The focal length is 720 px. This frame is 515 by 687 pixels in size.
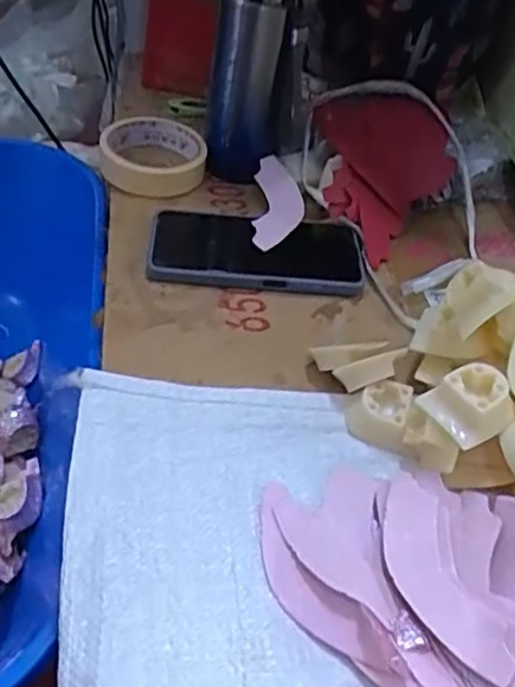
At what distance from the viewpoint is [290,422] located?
454mm

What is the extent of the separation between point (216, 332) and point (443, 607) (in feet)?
0.76

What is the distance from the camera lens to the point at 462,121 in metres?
0.63

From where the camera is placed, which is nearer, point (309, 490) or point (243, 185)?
point (309, 490)

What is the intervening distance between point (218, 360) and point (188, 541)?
5.33 inches

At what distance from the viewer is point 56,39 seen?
4.774 feet

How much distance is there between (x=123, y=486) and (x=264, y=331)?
158mm

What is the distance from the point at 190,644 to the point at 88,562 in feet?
0.22

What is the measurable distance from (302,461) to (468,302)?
134 mm

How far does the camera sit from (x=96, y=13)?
132.4 cm

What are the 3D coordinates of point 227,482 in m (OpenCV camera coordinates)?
(-0.017, 0.080, 0.420)

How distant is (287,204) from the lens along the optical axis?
1.952 ft

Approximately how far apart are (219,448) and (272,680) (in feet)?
0.44

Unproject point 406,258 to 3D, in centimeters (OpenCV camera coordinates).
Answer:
(12.0, -6.8, 58.3)

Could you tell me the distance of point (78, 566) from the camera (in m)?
0.37

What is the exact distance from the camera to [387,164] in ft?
2.02

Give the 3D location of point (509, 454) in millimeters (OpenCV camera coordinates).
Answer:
(139, 61, 405)

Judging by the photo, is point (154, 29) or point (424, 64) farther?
point (154, 29)

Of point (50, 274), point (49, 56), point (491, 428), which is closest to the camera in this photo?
point (491, 428)

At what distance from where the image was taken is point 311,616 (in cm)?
36.7

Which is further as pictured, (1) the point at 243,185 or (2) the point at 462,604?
(1) the point at 243,185

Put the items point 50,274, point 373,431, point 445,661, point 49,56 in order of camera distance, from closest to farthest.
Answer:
point 445,661
point 373,431
point 50,274
point 49,56

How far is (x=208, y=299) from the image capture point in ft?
1.71
